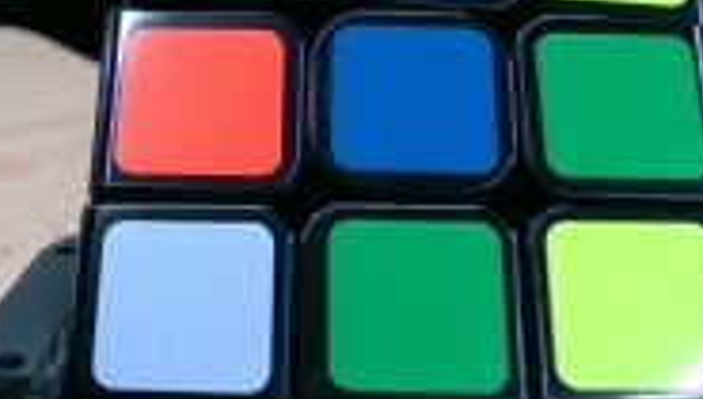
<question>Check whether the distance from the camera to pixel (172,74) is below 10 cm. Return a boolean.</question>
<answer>True</answer>
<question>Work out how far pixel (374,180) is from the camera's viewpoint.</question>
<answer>Pixel (374,180) sits about 8.0 cm away.</answer>
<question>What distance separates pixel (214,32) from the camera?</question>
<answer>8.3 cm or so.</answer>
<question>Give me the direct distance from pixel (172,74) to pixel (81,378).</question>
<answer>Roughly 3.1 cm.</answer>
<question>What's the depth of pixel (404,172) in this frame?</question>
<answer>Roughly 8.1 cm from the viewpoint.</answer>
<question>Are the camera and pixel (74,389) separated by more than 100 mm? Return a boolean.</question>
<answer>False</answer>
